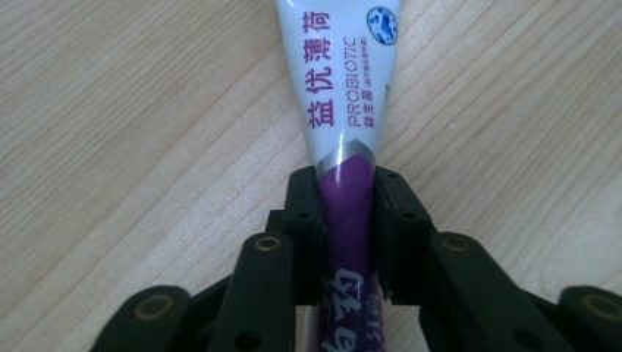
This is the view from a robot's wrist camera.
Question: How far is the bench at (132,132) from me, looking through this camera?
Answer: Around 120 mm.

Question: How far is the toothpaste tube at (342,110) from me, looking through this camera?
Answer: Around 87 mm.

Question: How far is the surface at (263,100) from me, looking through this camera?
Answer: Around 118 mm.

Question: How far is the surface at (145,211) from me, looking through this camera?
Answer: Around 119 mm.

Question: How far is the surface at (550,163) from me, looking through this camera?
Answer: Around 113 mm.

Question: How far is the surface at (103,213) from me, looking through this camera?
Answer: Around 120 mm.

